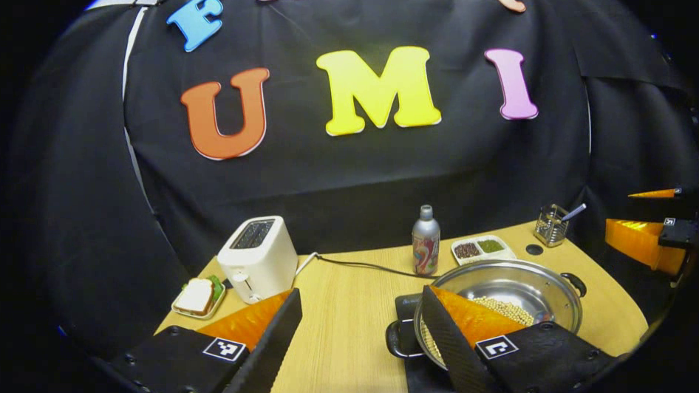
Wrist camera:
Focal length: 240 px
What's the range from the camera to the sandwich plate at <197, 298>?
approx. 43.4 cm
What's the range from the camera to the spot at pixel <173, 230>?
approx. 68.0 cm
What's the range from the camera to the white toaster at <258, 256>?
approx. 41.6 cm
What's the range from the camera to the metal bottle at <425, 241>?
approx. 45.6 cm
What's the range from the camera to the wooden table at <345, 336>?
approx. 36.9 cm
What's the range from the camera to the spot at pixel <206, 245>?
approx. 71.8 cm
